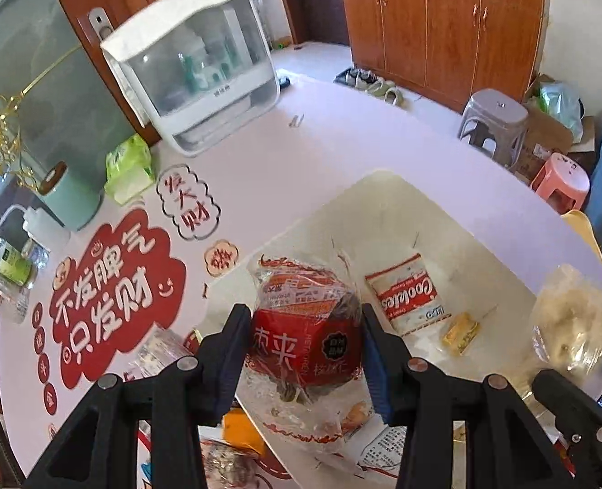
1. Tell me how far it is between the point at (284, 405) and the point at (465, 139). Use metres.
They're about 1.672 m apart.
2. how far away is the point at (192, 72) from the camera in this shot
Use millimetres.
It's roughly 388 mm from the lens.
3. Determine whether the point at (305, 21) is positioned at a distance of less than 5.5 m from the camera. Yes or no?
yes
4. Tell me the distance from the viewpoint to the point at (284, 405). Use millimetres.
Close to 108 mm.
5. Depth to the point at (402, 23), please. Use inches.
The camera is 50.0 in from the point at (402, 23).
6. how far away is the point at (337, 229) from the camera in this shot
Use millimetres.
Depth: 299 mm.
